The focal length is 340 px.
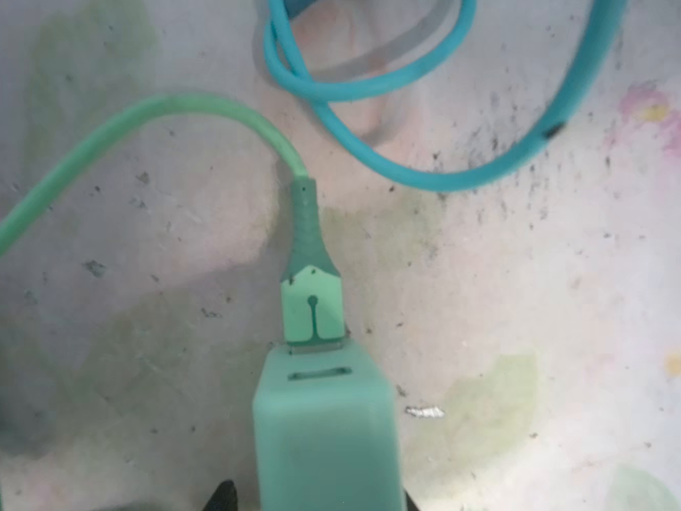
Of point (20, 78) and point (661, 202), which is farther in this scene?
point (661, 202)

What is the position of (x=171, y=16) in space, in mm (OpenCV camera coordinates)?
(-42, -55, 88)

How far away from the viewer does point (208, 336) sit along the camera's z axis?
0.296 feet

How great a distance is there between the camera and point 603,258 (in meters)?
0.112

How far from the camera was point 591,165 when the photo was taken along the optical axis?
0.110m

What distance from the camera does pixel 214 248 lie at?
9.0 cm

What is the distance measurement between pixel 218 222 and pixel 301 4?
5.3 cm

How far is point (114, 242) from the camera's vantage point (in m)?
0.086

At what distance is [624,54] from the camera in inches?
4.38

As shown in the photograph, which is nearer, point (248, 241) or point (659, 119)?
point (248, 241)

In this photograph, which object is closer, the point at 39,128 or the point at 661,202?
the point at 39,128

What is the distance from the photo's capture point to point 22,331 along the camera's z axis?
0.267 ft

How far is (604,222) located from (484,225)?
37 millimetres

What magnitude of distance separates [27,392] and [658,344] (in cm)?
18.6

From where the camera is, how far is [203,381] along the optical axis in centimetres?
9.0

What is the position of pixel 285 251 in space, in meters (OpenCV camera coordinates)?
(-0.016, -0.001, 0.094)

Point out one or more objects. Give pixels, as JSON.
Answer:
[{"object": "mint-green square wall adapter", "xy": [325, 428]}, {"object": "turquoise cables", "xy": [466, 178]}, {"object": "green rubber cable", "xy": [76, 159]}, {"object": "green USB connector", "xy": [313, 311]}]

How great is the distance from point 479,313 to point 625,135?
6.3 cm
